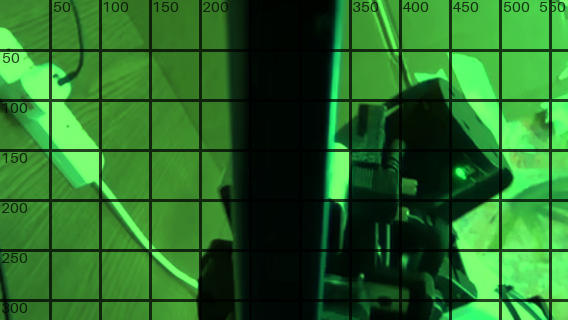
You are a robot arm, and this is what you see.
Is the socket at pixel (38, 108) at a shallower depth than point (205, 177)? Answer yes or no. yes
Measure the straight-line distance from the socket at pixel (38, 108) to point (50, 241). roughly 15.0 cm
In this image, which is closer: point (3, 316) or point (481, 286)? point (481, 286)
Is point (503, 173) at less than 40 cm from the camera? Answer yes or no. yes
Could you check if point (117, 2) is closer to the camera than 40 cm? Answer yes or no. no
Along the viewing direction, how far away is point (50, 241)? roughly 51.4 cm
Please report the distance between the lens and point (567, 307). roughly 117.1 cm
